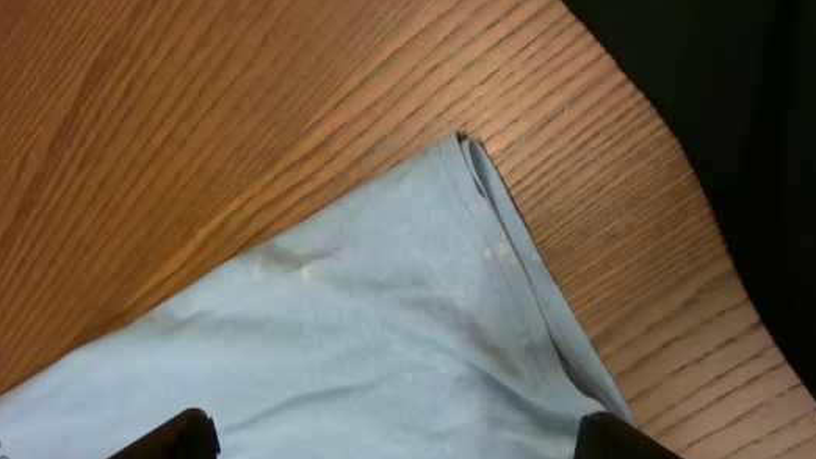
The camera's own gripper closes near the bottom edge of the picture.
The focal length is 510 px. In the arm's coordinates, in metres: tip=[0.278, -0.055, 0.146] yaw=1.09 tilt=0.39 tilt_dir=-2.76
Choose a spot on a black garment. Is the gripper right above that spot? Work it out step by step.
Black garment: pixel (755, 52)
Where the gripper would land: (493, 272)
Gap right in the image: about 0.095 m
Gap up in the image: about 0.091 m
Image right, in the arm's axes = (cos(yaw), sin(yaw)) = (cos(1.09), sin(1.09)) = (0.462, 0.887)
Image up, in the arm's axes = (-sin(yaw), cos(yaw)) = (-0.887, 0.462)
Move = gap right * image right + gap up * image up = 0.095 * (0.462, 0.887) + 0.091 * (-0.887, 0.462) = (-0.037, 0.126) m
Target = tip + move = (0.278, -0.055) + (-0.037, 0.126) = (0.241, 0.071) m
Length of the move = sqrt((-0.037)^2 + 0.126^2) = 0.131 m
Lined up (within 0.02 m)? 0.131 >= 0.02, so no
